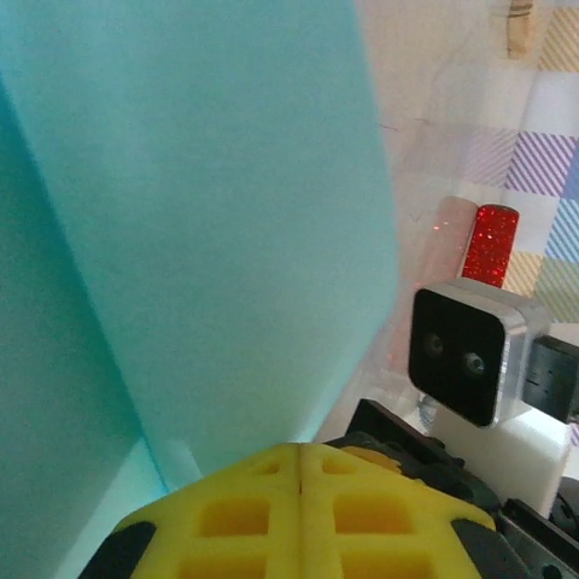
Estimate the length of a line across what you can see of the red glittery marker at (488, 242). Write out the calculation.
Real span: about 3.7 cm
Edge pixels: (472, 238), (510, 249)
Span in the image = sqrt((510 - 472)^2 + (249 - 238)^2) = 40 px
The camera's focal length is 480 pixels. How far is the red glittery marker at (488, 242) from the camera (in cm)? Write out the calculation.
Depth = focal length * real span / span in the image = 480 * 3.7 / 40 = 44.4 cm
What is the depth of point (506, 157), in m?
0.583
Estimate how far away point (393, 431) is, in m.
0.189
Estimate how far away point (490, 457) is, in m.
0.173
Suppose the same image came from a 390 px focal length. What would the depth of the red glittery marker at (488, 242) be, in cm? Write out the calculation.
Depth = focal length * real span / span in the image = 390 * 3.7 / 40 = 36.1 cm
